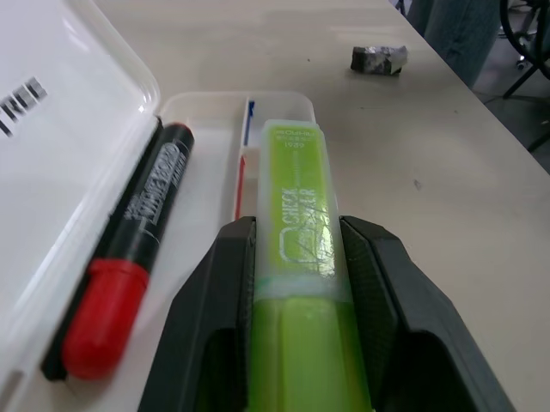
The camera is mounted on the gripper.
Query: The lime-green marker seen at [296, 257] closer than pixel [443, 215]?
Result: yes
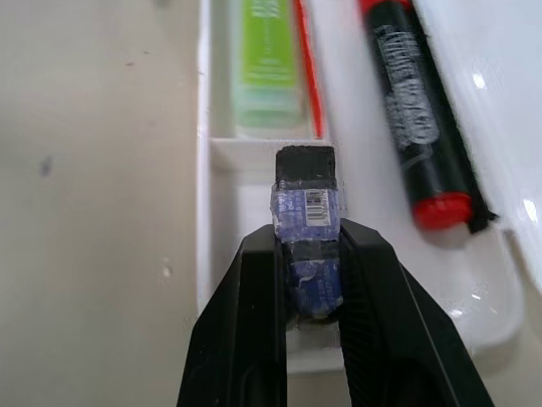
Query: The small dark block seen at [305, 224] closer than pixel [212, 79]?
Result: yes
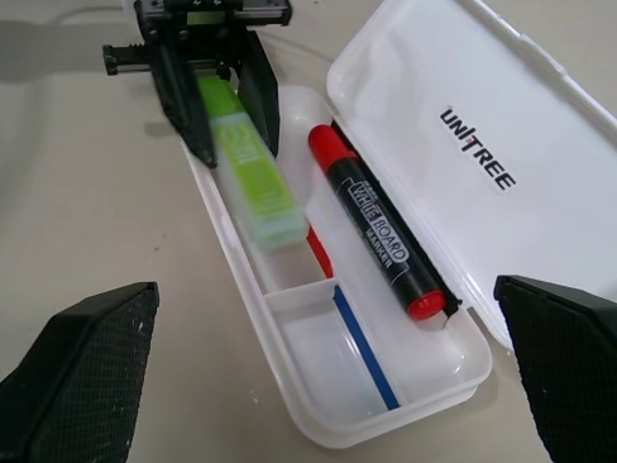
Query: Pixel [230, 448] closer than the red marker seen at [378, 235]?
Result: yes
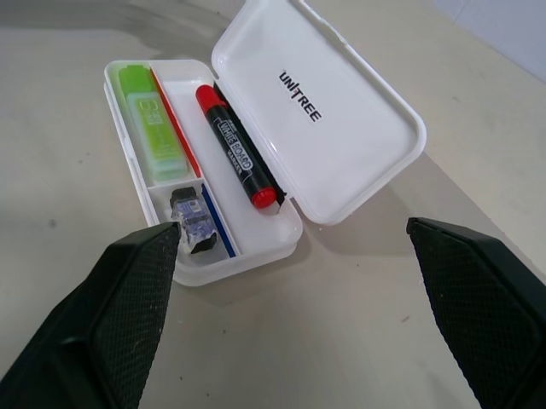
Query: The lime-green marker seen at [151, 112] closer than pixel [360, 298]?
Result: no
